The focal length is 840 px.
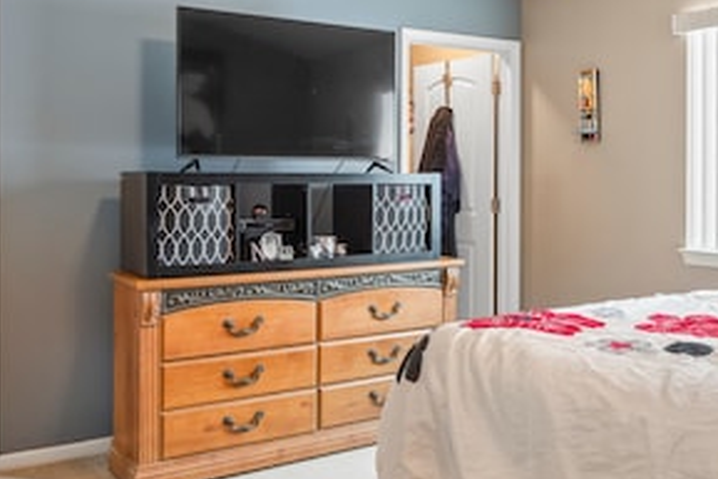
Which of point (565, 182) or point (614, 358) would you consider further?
point (565, 182)

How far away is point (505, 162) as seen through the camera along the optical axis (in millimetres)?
5211

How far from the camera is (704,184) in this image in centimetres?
417

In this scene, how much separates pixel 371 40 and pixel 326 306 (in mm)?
1365

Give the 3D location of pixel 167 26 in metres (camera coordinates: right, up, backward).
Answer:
(-0.90, 1.01, -4.05)

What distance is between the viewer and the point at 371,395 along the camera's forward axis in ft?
13.1

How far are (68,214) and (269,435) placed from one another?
135 cm

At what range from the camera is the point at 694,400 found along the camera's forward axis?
6.25ft

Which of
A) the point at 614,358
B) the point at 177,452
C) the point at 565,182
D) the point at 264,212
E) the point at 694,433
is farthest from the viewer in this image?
the point at 565,182

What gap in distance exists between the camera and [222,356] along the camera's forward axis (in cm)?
355

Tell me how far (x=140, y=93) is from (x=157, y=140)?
0.76ft

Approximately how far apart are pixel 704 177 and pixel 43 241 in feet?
10.4

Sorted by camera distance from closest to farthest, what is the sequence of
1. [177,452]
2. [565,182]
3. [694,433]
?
[694,433]
[177,452]
[565,182]

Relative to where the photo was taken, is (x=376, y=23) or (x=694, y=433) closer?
(x=694, y=433)

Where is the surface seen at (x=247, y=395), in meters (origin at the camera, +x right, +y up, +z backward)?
(-0.48, -0.68, -3.62)

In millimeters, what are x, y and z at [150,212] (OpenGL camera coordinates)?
(-853, 110, -3469)

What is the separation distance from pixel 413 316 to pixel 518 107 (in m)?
1.76

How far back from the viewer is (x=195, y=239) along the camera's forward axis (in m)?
3.61

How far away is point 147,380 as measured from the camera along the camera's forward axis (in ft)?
11.1

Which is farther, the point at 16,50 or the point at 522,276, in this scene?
the point at 522,276

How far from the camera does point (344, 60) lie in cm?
415

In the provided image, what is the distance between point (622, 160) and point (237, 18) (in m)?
2.18

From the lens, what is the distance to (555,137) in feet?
16.3
